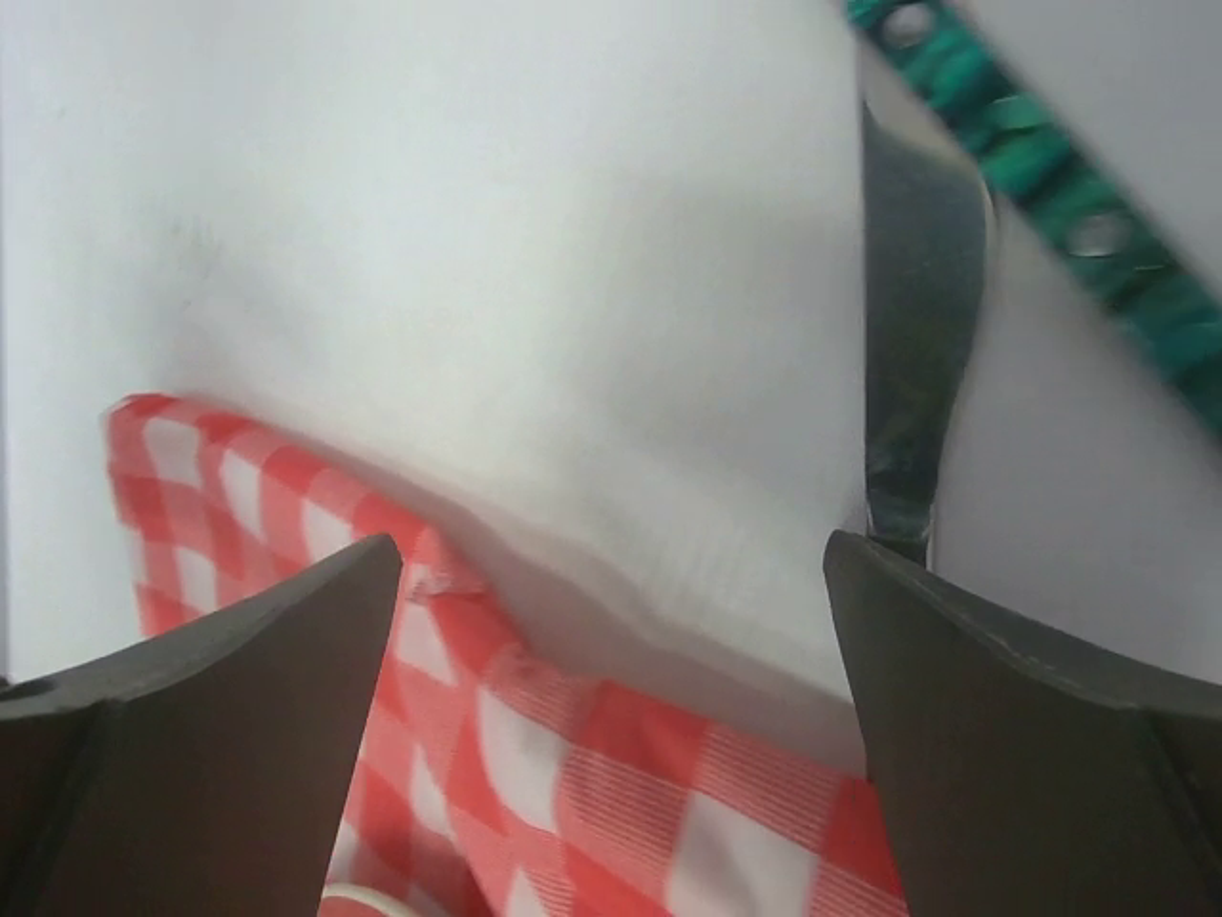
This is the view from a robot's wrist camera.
### Find the cloth and give the pixel.
<631, 805>

